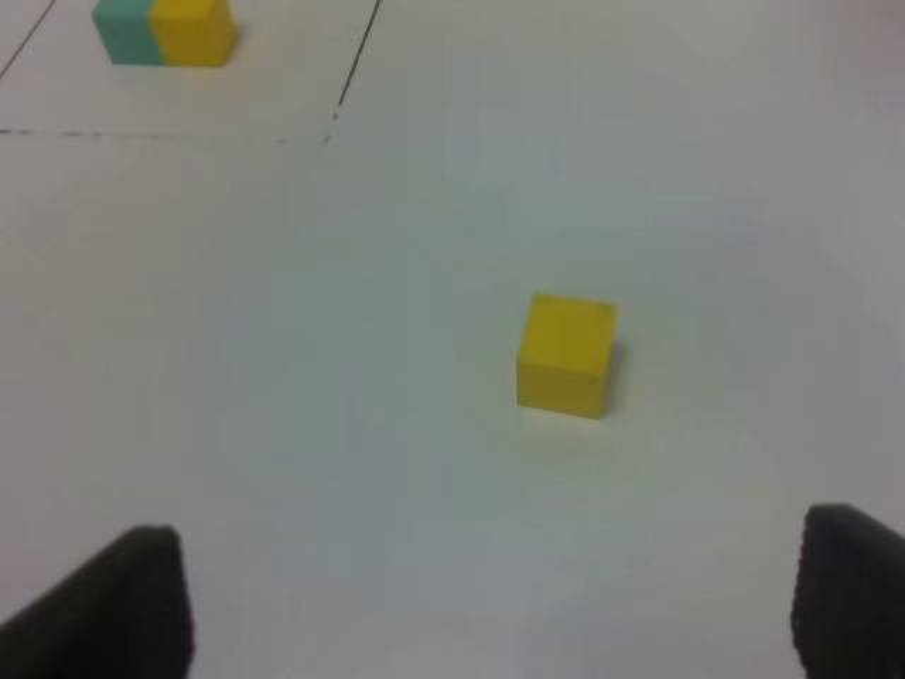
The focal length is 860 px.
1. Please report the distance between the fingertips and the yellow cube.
0.273 m.
